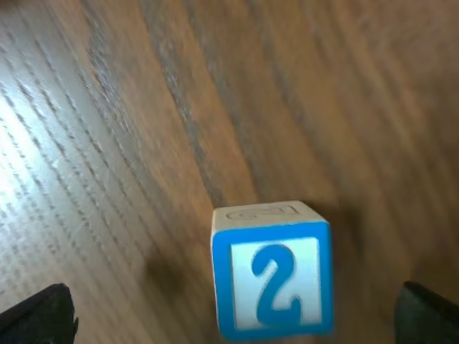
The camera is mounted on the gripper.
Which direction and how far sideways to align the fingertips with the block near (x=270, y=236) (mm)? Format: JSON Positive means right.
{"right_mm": 10}
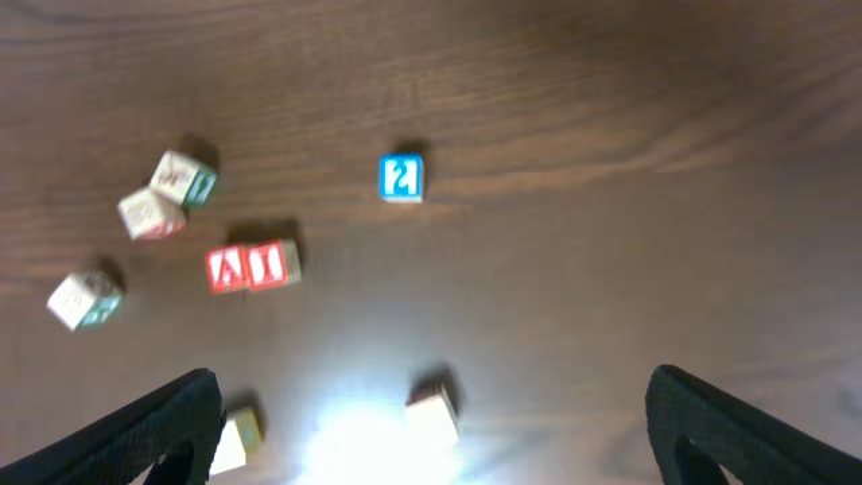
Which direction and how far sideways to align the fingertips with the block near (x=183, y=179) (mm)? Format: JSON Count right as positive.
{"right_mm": -185}
